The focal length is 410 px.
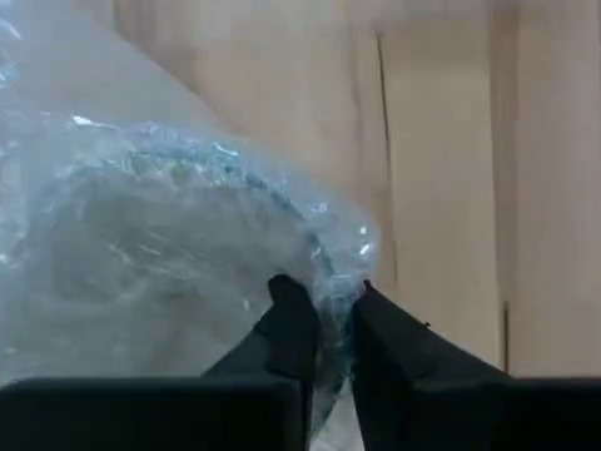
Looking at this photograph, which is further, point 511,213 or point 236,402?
point 511,213

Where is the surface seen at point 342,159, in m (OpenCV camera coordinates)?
(0.019, -0.029, 0.181)

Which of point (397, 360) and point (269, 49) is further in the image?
point (269, 49)

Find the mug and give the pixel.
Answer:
(190, 232)

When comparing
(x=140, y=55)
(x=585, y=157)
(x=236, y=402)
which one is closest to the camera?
(x=236, y=402)

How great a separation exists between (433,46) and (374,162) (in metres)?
0.053

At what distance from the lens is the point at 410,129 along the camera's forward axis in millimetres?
176

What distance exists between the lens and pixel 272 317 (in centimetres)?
7.9

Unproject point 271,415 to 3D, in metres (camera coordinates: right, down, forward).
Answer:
(-0.003, 0.016, 0.034)

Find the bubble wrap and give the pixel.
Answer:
(128,238)

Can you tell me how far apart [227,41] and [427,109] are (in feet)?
0.311

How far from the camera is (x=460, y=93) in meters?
0.172

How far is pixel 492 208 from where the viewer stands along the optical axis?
174 millimetres

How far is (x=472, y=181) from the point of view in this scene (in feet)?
0.571

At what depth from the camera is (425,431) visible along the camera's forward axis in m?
0.051

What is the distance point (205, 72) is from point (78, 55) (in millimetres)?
65

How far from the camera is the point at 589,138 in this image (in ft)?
0.544

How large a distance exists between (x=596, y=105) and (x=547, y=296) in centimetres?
8.0

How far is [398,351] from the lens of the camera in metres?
0.066
